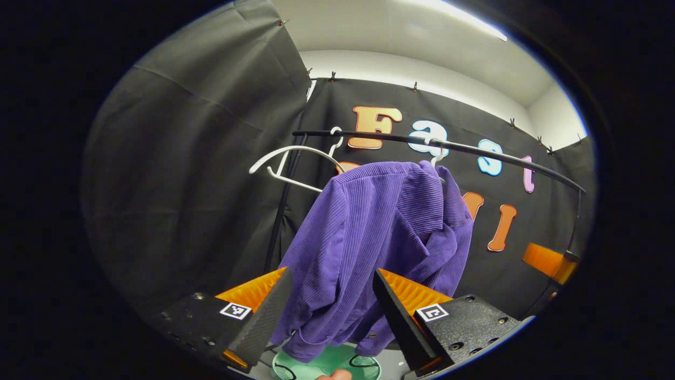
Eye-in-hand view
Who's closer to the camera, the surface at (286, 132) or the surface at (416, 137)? The surface at (416, 137).
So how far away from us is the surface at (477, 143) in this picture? Around 76.4 cm.
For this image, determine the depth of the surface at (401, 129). Around 87.2 cm.
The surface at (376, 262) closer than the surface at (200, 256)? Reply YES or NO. YES.
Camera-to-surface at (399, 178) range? Around 27.8 cm.
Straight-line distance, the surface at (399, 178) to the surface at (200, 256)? Around 69.5 cm.
